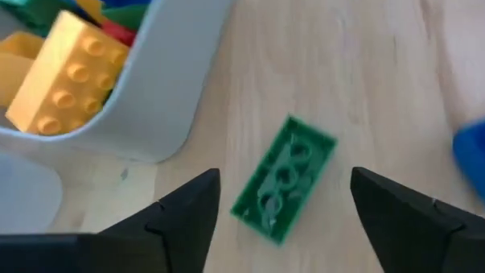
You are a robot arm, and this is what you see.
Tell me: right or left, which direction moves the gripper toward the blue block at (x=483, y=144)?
Right.
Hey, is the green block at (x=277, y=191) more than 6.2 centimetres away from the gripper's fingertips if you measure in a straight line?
No.
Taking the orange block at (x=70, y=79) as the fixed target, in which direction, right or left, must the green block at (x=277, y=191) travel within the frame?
Left.
